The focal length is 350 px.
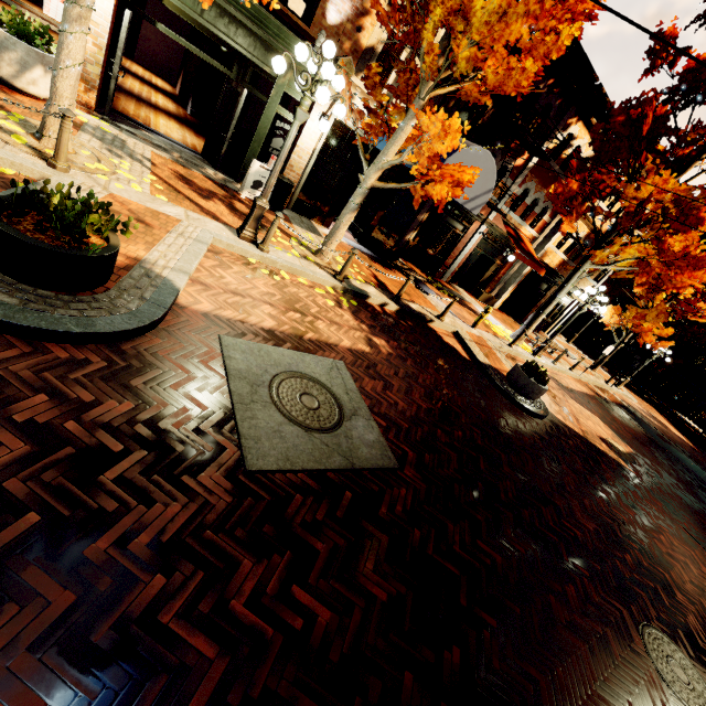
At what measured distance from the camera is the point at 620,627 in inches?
176

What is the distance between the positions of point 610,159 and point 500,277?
25.1 ft

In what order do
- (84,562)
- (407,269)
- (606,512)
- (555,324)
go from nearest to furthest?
(84,562), (606,512), (407,269), (555,324)

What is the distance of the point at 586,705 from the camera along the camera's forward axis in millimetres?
3311

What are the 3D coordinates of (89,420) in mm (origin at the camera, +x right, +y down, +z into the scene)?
(-2125, 548, 2852)

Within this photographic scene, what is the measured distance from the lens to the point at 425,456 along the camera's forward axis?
5.06 meters

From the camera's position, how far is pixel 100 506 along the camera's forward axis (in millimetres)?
2438

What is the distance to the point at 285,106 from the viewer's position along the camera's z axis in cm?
1283

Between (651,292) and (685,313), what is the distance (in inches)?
79.4

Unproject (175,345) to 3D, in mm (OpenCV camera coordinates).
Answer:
(-2030, -82, 4047)

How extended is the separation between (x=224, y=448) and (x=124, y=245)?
3394 mm

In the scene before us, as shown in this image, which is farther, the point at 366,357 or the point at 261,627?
the point at 366,357

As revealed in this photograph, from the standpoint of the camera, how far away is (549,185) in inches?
651

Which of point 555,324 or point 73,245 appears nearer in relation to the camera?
point 73,245

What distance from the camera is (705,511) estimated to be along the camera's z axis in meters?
11.2

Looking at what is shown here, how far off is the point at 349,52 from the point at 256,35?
2.36 metres

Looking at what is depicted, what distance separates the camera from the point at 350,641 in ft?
8.64

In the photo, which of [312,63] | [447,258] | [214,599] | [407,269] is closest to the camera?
[214,599]

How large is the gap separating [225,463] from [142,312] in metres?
2.01

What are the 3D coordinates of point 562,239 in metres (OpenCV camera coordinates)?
(11.21, -6.07, 18.94)

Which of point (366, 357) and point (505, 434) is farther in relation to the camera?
point (505, 434)

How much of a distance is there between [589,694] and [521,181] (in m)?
17.1

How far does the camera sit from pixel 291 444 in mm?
3822
